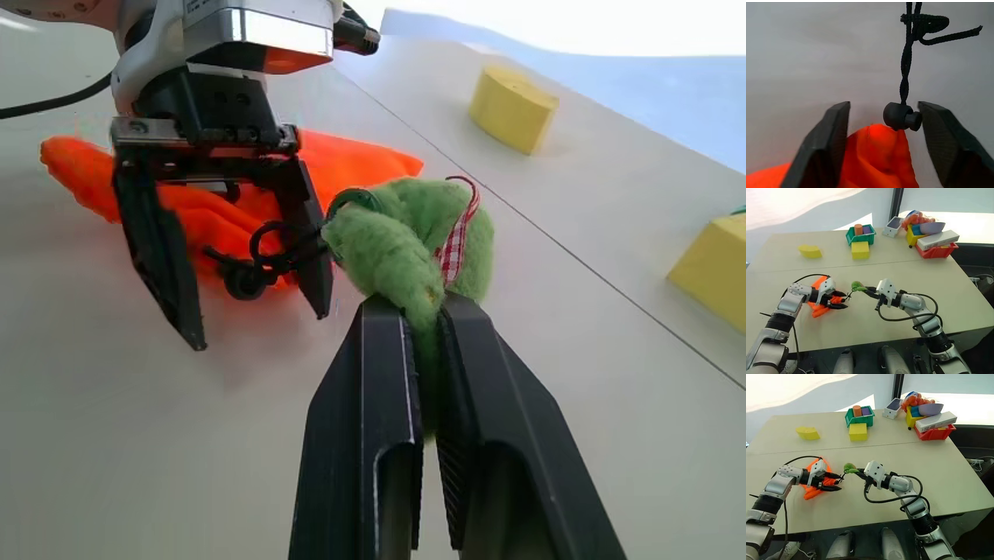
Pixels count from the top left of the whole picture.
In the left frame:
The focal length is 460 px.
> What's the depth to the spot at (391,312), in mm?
77 millimetres
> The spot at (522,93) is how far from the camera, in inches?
16.8 inches
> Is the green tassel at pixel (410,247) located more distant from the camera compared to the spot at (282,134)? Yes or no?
No
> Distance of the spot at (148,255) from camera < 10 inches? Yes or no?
Yes
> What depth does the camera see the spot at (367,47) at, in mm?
214 millimetres
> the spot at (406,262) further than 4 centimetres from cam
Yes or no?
Yes
